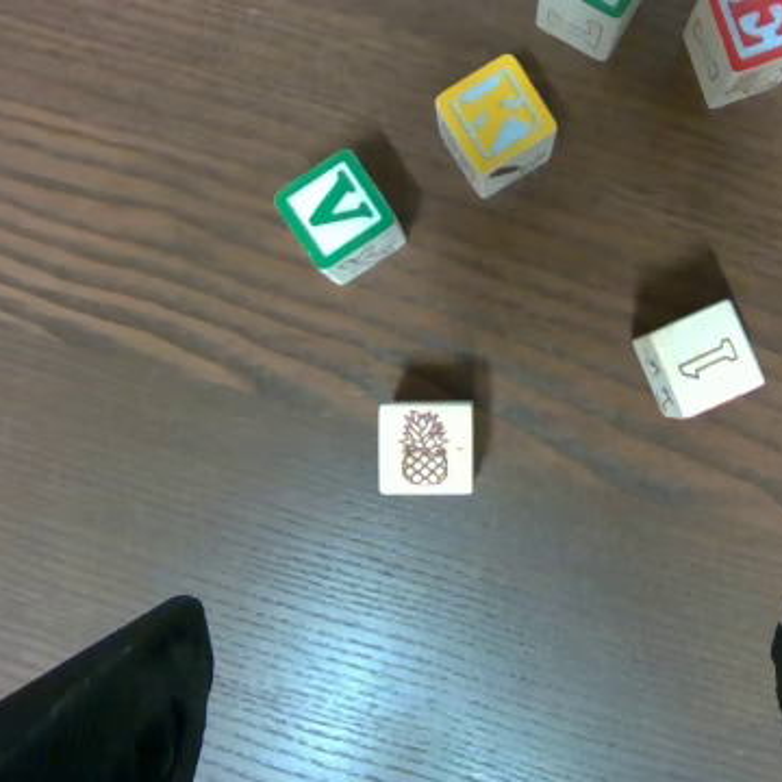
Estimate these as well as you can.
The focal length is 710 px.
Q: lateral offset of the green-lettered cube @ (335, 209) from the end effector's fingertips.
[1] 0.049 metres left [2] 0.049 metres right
1
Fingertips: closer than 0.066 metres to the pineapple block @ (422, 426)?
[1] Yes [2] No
2
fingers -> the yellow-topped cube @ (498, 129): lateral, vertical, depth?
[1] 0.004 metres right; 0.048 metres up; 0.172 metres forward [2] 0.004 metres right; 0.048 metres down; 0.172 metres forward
1
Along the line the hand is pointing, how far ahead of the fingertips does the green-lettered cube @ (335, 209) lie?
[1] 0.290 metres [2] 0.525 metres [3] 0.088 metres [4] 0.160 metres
4
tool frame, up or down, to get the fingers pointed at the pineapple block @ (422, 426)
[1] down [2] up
1
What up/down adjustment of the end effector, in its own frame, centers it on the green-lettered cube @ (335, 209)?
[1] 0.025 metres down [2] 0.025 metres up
2
